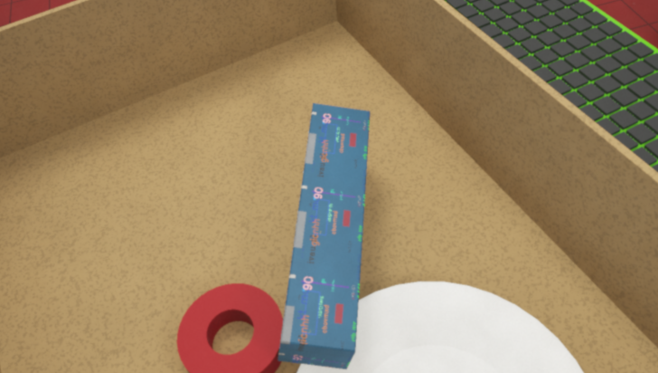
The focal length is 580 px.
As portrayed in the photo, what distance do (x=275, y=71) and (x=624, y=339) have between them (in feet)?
1.24

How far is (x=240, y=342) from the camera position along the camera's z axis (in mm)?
405

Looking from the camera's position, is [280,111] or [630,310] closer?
[630,310]

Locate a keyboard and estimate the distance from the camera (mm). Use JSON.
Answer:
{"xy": [583, 58], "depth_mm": 536}

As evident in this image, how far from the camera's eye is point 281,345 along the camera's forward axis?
0.35m

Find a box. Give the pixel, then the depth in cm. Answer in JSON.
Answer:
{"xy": [327, 242], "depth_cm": 38.0}

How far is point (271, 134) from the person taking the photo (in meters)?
0.53

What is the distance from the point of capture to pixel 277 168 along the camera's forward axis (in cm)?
50.0

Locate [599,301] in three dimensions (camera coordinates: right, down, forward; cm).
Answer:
(18.6, 7.8, 40.6)

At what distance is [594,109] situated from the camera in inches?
19.57

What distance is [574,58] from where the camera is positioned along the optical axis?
21.16 inches

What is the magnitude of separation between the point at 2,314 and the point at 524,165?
401 mm

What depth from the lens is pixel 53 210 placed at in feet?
1.60

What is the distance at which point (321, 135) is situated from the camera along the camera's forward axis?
0.43 metres

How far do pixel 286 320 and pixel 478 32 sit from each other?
237mm

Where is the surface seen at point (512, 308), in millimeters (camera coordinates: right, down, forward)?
(121, 80, 389)

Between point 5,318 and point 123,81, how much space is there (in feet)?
0.75
